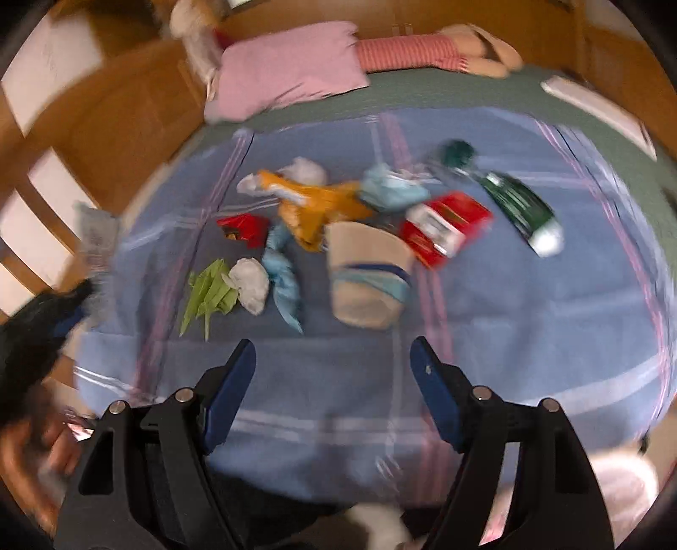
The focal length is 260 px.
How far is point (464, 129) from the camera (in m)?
0.398
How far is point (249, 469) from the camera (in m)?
0.186
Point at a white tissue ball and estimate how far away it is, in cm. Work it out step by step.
Position in the image: (251, 285)
Edge pixels: (236, 263), (265, 304)
Size in pixels = sqrt((265 - 236)^2 + (304 - 263)^2) = 50 px
True size: about 5.4 cm
Distance = focal length * true size / size in pixels = 260 * 5.4 / 50 = 28.1 cm
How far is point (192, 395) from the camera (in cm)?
7.2
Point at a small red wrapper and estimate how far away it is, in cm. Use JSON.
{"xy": [243, 226], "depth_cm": 31.5}
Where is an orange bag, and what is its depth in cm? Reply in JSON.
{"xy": [313, 207], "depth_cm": 23.0}
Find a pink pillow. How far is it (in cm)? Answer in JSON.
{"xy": [287, 80], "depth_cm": 63.1}
